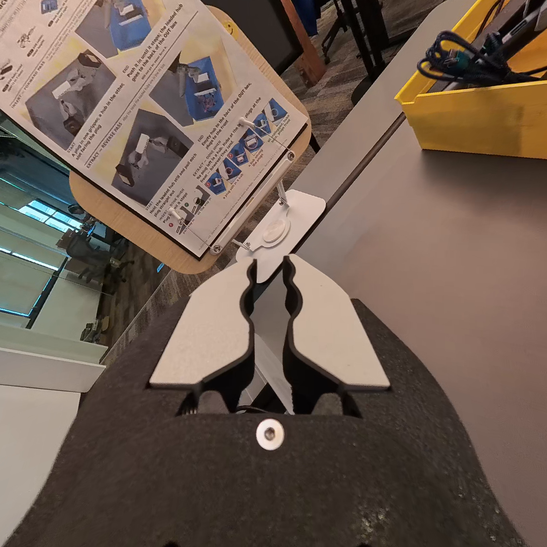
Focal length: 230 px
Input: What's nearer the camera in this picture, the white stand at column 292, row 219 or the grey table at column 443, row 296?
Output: The grey table
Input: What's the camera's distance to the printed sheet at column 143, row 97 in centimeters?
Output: 32 cm
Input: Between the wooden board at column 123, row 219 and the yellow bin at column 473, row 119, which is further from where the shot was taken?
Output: The wooden board
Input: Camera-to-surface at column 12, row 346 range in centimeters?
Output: 246 cm
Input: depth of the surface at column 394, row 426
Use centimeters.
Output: 5 cm
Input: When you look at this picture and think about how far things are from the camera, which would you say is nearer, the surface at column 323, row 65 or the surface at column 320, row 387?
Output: The surface at column 320, row 387
